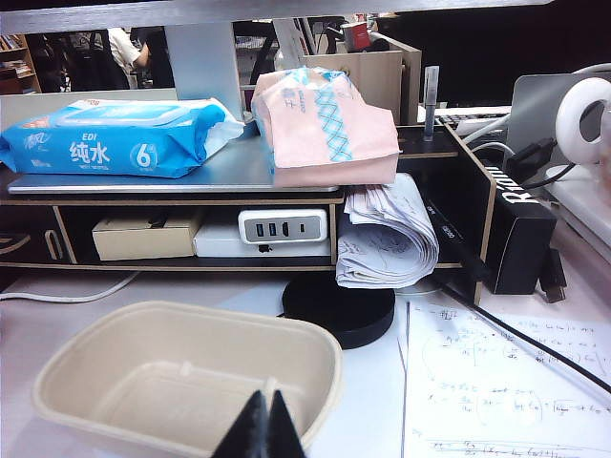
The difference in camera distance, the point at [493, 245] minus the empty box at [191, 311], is 6.4 cm.
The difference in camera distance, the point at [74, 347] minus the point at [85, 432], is 5.6 cm.
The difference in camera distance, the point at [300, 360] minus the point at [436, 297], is -10.2 cm.
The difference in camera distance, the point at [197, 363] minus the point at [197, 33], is -12.7 cm.
